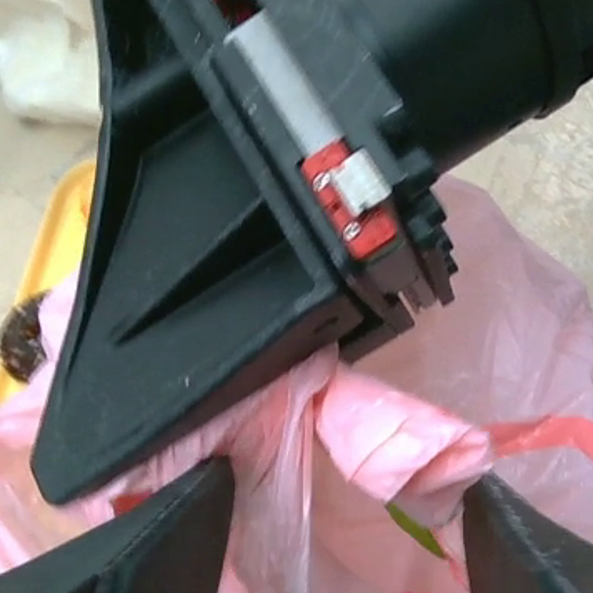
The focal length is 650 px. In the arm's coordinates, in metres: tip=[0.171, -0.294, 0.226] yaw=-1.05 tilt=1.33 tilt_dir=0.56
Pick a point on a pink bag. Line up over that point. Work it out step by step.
Pink bag: pixel (385, 440)
Going straight down, the gripper lands at: (344, 477)
Offset right in the picture ≈ 0.013 m
Offset up in the picture ≈ -0.003 m
Picture right, in the arm's axes = (cos(yaw), sin(yaw)) = (cos(-1.05), sin(-1.05)) = (0.498, -0.867)
Picture up, in the arm's axes = (-sin(yaw), cos(yaw)) = (0.867, 0.498)
Move = offset right × picture right + offset up × picture up = 0.013 × (0.498, -0.867) + (-0.003) × (0.867, 0.498) = (0.004, -0.013) m
Goal = tip + move = (0.171, -0.294) + (0.004, -0.013) = (0.175, -0.307) m
Length of the move = √(0.004² + (-0.013)²) = 0.014 m
Lined up before the move (within 0.02 m)? 0.014 < 0.02, so yes
